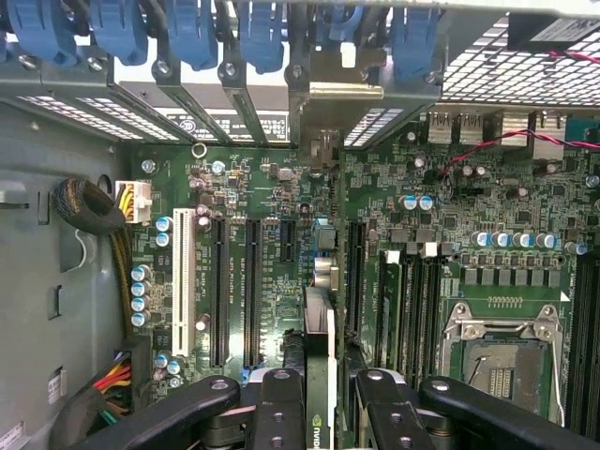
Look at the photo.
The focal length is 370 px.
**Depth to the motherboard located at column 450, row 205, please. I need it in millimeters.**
approximately 224 millimeters

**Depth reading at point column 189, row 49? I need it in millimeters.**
approximately 100 millimeters

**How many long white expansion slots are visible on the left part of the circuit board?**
One slot.

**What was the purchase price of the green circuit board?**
The price of the circuit board cannot be determined from the photo.

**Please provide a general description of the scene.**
The photo shows the interior of an open computer case with a green circuit board carrying slots, capacitors and other components. A black gripper reaches in from the bottom edge and appears to hold a card near the centre. Blue plastic latches line the top, and bundled cables run along the left side.

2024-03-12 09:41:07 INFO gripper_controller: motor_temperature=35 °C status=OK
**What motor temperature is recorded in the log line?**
The recorded motor temperature is 35 °C.

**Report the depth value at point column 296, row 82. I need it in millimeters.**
approximately 114 millimeters

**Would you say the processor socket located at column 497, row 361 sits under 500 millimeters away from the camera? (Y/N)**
Y

